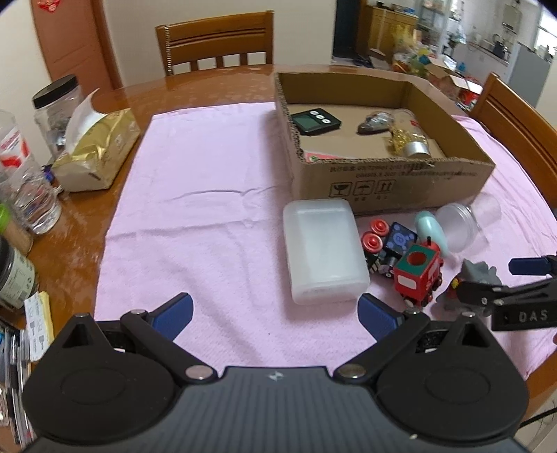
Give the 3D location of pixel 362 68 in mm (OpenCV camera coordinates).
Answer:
(238, -456, 578)

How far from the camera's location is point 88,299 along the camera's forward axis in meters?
0.208

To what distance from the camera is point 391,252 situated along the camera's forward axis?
21.4 centimetres

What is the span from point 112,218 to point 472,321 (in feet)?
1.113

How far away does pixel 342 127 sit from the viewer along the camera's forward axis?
0.350m

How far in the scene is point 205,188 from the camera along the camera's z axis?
0.954 feet

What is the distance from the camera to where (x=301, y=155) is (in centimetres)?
20.9

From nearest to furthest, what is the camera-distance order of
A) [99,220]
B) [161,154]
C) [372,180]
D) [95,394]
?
[95,394] → [372,180] → [99,220] → [161,154]

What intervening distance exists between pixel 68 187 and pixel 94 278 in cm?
17.5

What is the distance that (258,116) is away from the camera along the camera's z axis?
0.385 meters

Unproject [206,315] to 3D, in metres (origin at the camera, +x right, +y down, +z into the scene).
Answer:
(-0.058, 0.068, 0.206)

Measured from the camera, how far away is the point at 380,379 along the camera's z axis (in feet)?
0.180

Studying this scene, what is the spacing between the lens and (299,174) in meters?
0.215

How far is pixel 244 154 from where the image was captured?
327mm

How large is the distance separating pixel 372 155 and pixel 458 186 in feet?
0.389

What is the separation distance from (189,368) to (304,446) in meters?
0.038

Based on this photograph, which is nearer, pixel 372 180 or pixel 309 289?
pixel 309 289

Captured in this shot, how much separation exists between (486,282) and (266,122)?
355mm

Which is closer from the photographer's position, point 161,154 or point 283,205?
point 283,205

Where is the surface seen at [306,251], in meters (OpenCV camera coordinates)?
(0.023, 0.013, 0.192)

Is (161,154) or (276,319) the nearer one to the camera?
(276,319)

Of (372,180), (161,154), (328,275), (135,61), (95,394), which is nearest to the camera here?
(95,394)

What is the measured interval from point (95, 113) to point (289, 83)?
0.318m
